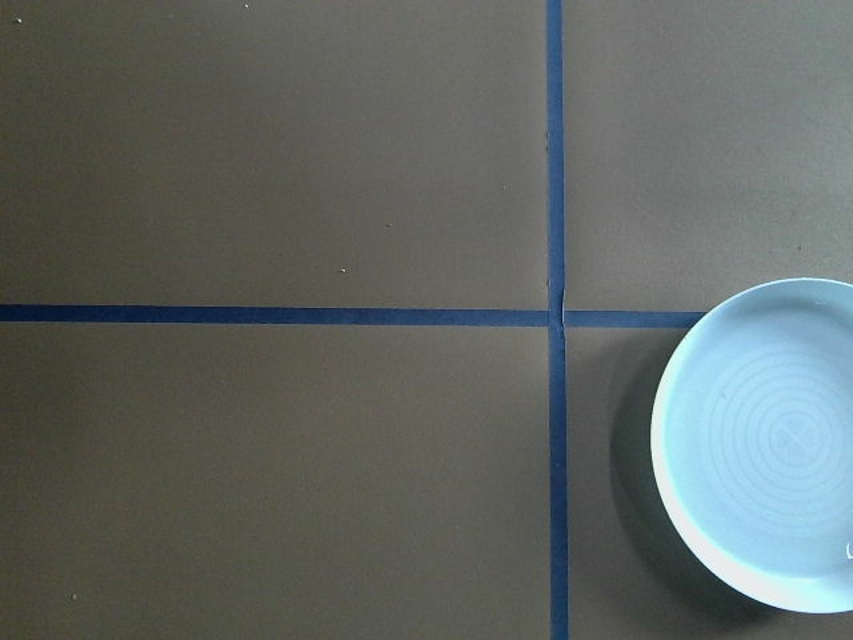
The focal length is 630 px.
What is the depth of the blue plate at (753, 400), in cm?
34.7
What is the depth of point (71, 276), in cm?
36.7
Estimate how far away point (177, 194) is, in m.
0.373
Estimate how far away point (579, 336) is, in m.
0.374
